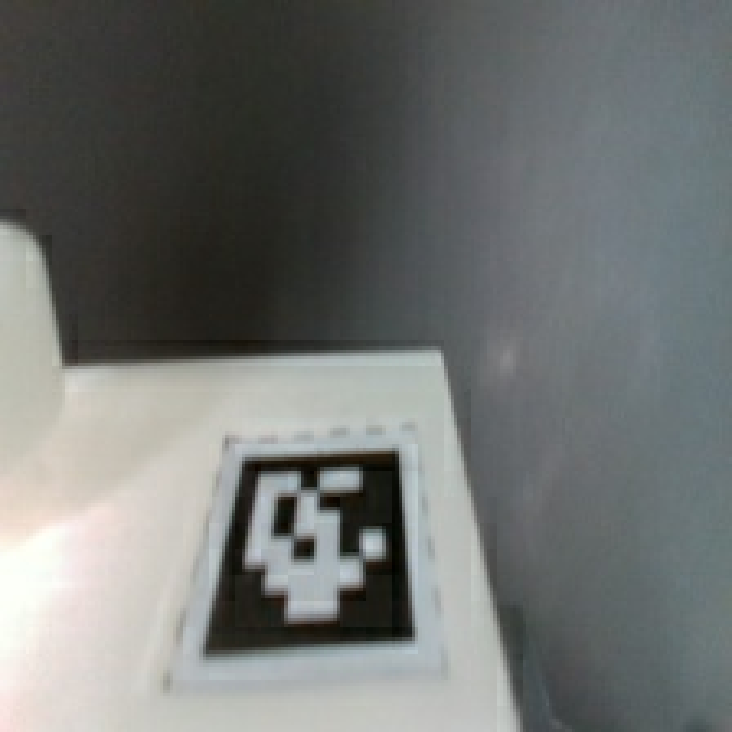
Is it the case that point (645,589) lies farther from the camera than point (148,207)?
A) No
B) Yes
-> B
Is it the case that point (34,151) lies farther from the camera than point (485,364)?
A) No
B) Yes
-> A
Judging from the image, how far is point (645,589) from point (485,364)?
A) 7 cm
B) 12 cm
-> A
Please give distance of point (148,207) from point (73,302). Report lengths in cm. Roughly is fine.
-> 2 cm.
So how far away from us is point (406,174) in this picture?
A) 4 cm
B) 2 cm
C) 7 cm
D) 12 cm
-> D
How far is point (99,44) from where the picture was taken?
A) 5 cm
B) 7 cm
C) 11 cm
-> C
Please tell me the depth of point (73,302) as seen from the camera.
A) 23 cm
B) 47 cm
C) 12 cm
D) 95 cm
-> C
